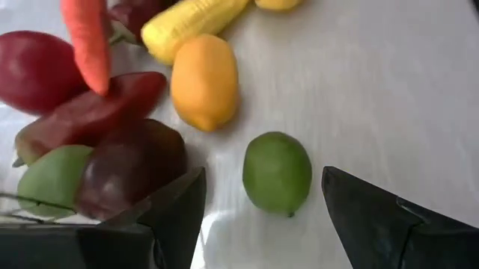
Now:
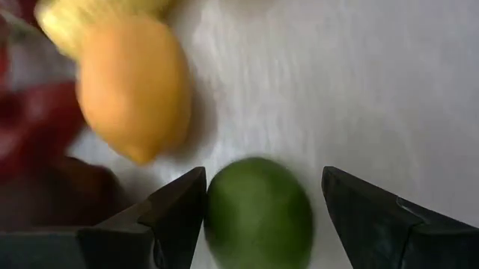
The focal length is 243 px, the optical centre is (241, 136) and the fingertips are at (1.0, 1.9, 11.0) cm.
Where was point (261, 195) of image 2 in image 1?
[279, 152]
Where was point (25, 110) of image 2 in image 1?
[124, 88]
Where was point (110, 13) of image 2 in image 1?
[190, 31]
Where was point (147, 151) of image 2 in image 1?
[210, 120]
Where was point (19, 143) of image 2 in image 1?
[117, 109]
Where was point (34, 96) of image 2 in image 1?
[132, 79]
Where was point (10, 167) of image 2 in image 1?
[108, 125]
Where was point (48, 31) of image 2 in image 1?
[147, 38]
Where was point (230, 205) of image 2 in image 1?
[257, 159]
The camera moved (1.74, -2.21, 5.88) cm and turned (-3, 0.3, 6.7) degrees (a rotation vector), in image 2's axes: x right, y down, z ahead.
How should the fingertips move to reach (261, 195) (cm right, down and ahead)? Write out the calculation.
In image 1: (279, 152)
Lens distortion: small
Corrected for the turn = (279, 152) rotated by (3, -0.3, -6.7) degrees = (279, 135)
Parallax in y = 135 - 195 = -60 px
Pixels from centre = 135 - 136 = -1 px
Depth = (focal length × move down - pixels from centre × move ahead) / parallax = (243 × (-2.21) - (-1) × 5.88) / (-60) = (-537.03 - (-5.88)) / (-60) = -531.15 / (-60) = 8.9 cm
Right of the camera = (x - centre x) × depth / focal length = (261 - 241) × 8.9 / 243 = 0.7 cm
Down from the camera = (y - centre y) × depth / focal length = (195 - 136) × 8.9 / 243 = 2.2 cm
From the fingertips = (right, down, depth) - fingertips = (0.7, 2.2, 8.9) - (1.0, 1.9, 11.0) = (-0.3, 0.3, -2.1) cm
Would closing now pinch that exact spot? yes
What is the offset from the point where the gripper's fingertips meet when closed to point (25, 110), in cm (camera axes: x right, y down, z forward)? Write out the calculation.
In image 1: (124, 88)
Lens distortion: small
Corrected for the turn = (124, 88) rotated by (3, -0.3, -6.7) degrees = (116, 89)
Parallax in x = 116 - 25 = 91 px
Pixels from centre = 116 - 241 = -125 px
Depth = (focal length × move right - pixels from centre × move ahead) / parallax = (243 × 1.74 - (-125) × 5.88) / 91 = (422.82 - (-735)) / 91 = 1157.82 / 91 = 12.7 cm
Right of the camera ≈ -11.5 cm
Down from the camera ≈ -1.4 cm
From the fingertips = (right, down, depth) - fingertips = (-11.5, -1.4, 12.7) - (1.0, 1.9, 11.0) = (-12.5, -3.3, 1.7) cm
Would closing now pinch that exact spot? no
